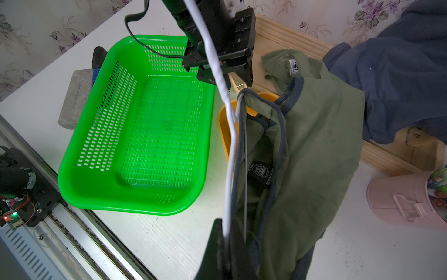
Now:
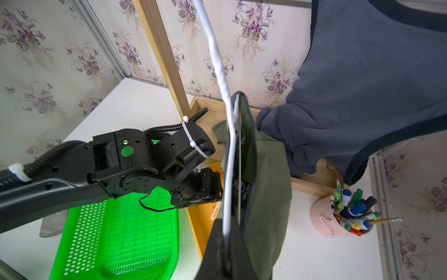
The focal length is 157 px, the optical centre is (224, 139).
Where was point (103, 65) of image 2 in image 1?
out of view
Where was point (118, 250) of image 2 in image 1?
[135, 161]
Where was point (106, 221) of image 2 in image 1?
[125, 129]
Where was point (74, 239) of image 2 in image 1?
[90, 133]
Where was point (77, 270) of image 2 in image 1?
[91, 166]
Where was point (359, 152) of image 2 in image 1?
out of view
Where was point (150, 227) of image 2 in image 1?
[172, 149]
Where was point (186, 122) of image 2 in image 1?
moved
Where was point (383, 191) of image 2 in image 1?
out of view
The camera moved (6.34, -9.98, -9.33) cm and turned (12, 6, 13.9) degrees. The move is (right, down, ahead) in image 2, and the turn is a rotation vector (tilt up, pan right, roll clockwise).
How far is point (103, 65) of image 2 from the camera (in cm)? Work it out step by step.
In image 1: out of view, so can't triangulate
Estimated depth ≈ 72.7 cm
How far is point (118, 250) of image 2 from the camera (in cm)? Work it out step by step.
In image 1: (135, 161)
Lens distortion: small, but non-square pixels can throw off triangulation
Estimated depth ≈ 42.5 cm
